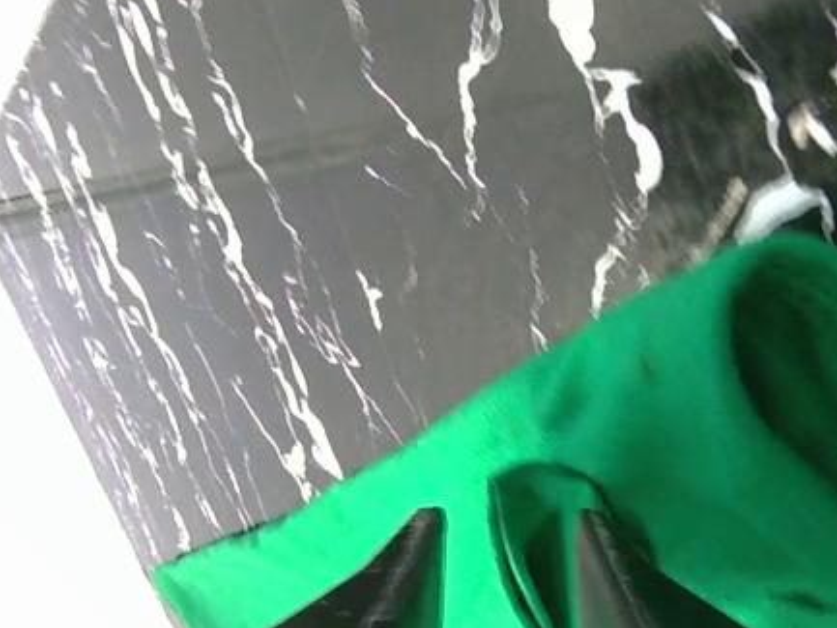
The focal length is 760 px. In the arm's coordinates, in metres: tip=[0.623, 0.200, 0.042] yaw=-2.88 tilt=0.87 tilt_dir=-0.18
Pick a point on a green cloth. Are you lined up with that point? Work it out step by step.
Green cloth: pixel (704, 416)
Spot straight below the gripper: (535, 506)
Gap right in the image ≈ 0.034 m
Gap up in the image ≈ 0.033 m
Image right, in the arm's axes = (cos(yaw), sin(yaw)) = (cos(-2.88), sin(-2.88)) = (-0.966, -0.259)
Image up, in the arm's axes = (-sin(yaw), cos(yaw)) = (0.259, -0.966)
Move = gap right · image right + gap up · image up = 0.034 · (-0.966, -0.259) + 0.033 · (0.259, -0.966) = (-0.024, -0.041) m
New position = tip + move = (0.623, 0.200) + (-0.024, -0.041) = (0.599, 0.159) m
Length of the move = √((-0.024)² + (-0.041)²) = 0.048 m
Lined up (within 0.02 m)? 0.048 ≥ 0.02, so no
